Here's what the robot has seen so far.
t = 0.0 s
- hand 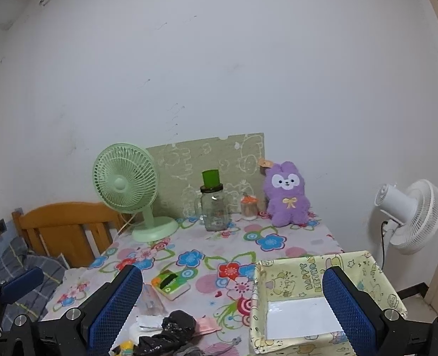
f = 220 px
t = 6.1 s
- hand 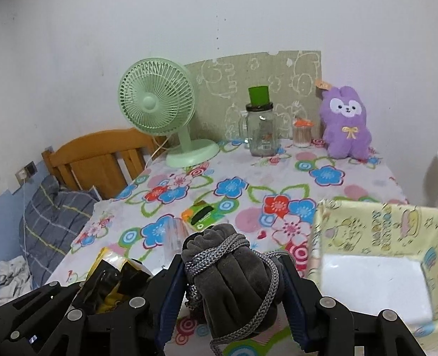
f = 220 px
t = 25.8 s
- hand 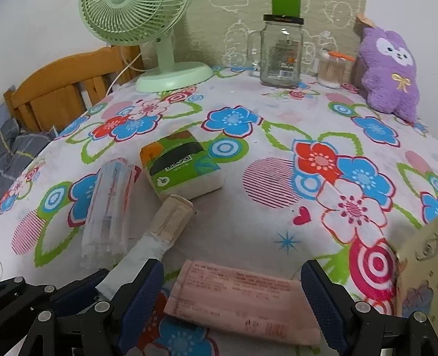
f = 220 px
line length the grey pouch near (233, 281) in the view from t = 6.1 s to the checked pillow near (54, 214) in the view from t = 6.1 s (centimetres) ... 115.9
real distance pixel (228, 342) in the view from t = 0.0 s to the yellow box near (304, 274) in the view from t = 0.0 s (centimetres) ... 16.6
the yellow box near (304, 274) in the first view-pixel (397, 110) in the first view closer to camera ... yellow box near (304, 274) in the first view
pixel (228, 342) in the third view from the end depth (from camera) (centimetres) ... 26.7
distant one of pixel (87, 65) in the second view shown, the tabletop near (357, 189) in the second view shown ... pixel (87, 65) in the second view shown
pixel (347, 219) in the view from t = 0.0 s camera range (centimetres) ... 76.0
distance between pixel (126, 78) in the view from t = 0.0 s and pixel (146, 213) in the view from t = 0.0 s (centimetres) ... 52.6
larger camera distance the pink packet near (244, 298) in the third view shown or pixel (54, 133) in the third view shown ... pixel (54, 133) in the third view shown
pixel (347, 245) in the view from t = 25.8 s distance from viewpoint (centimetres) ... 13.5
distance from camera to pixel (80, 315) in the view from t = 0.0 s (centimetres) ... 6.1
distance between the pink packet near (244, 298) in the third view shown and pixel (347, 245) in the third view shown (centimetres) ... 8.8
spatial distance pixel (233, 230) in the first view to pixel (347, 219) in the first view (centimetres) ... 48.6
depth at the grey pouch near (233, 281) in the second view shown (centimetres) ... 9.0
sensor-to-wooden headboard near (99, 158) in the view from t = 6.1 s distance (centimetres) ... 92.8
